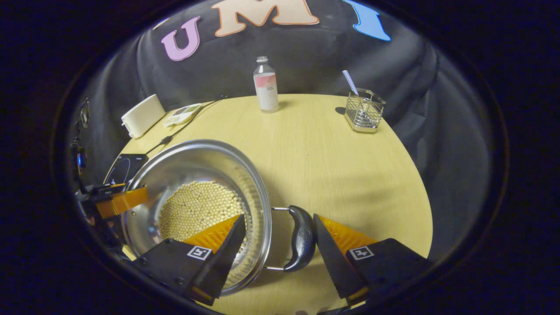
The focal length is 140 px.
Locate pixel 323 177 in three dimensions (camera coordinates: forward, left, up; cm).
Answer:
(24.3, -7.8, -3.3)

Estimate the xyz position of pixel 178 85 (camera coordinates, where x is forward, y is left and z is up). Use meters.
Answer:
(0.478, 0.523, 0.437)

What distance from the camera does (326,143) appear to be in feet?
0.991

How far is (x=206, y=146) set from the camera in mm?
202

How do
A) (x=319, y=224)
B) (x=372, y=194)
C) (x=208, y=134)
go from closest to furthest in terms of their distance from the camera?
(x=319, y=224), (x=372, y=194), (x=208, y=134)

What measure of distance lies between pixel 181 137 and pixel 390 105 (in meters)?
0.858

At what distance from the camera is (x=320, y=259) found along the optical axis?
5.73 inches

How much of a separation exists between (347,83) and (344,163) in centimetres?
42.9

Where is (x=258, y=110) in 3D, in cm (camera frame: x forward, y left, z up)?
(43.0, 7.2, 18.7)

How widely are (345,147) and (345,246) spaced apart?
0.256 m

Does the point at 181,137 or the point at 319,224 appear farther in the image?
the point at 181,137

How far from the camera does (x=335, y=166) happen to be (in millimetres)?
256

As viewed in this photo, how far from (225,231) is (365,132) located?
15.17 inches

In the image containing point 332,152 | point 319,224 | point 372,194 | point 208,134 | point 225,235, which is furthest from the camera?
point 208,134

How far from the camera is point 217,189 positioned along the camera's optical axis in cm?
23.7

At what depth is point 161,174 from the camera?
0.670 ft

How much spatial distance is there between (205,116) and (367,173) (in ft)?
1.762

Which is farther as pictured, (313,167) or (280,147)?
(280,147)

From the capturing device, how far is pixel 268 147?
0.304 meters

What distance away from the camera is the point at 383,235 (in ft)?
0.496

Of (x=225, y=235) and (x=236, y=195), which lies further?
(x=236, y=195)

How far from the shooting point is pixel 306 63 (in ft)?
1.311

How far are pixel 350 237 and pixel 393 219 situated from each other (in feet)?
0.540
